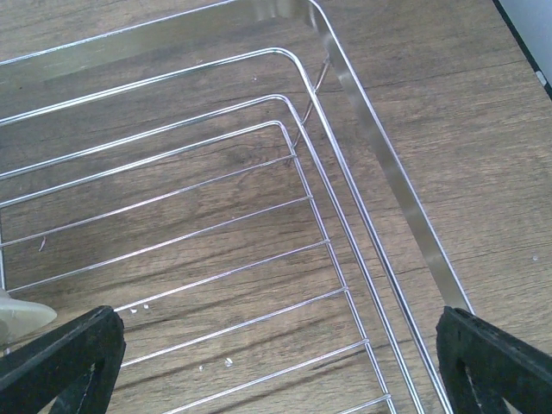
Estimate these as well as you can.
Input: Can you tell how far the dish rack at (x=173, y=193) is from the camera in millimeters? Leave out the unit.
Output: 233
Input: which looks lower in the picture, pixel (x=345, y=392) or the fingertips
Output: pixel (x=345, y=392)
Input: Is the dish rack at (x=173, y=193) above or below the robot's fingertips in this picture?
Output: above
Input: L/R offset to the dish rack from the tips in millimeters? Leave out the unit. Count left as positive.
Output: 73
